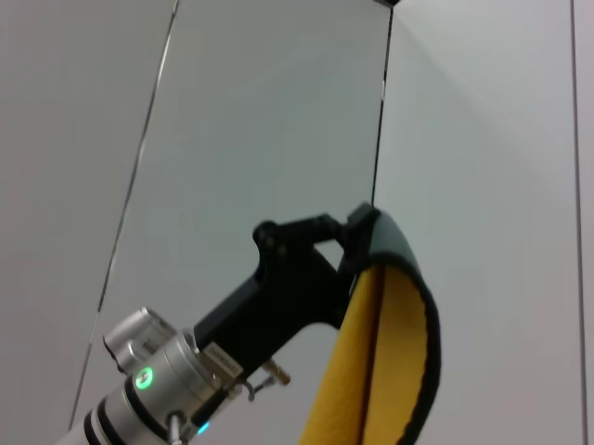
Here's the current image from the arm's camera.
(1) Please report the distance between the lens and the spot at (354, 45). In mm, please. Roughly is fine. Answer in JSON.
Solution: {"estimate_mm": 962}
(2) Determine whether the spot at (528, 299) is located at a distance greater than 300mm from the camera. Answer in JSON.
Solution: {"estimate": true}
(3) For this image, determine the depth of the spot at (466, 213). In mm, please. Roughly is fine. Answer in JSON.
Solution: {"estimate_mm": 714}
(4) For my depth test, please say which of the spot at (321, 134) and the spot at (225, 291) is the farther object. Answer in JSON.
Solution: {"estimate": "spot at (321, 134)"}
